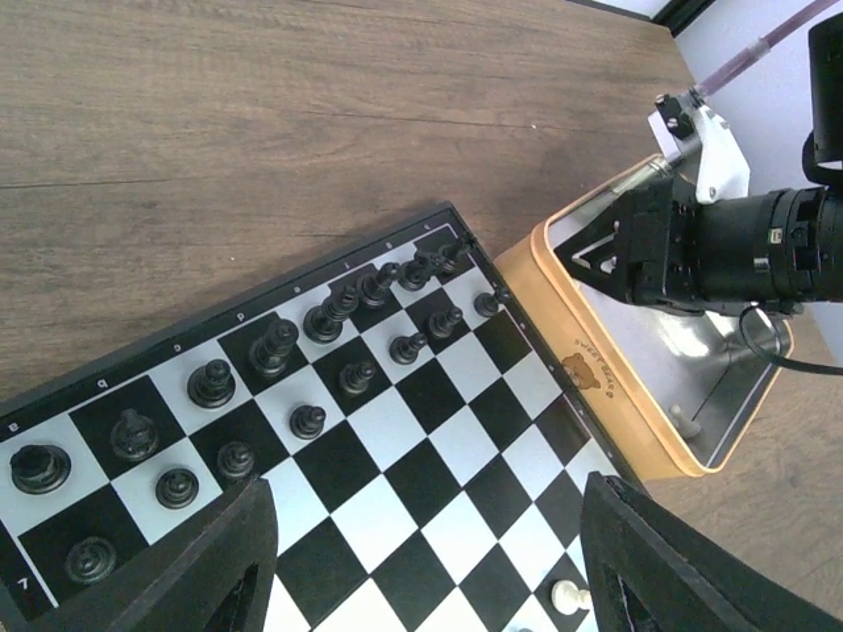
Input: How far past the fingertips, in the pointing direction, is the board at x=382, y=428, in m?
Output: approx. 0.139 m
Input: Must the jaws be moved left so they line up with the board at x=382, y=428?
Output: yes
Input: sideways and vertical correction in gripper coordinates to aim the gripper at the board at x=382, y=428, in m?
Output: 0.023 m left and 0.085 m down
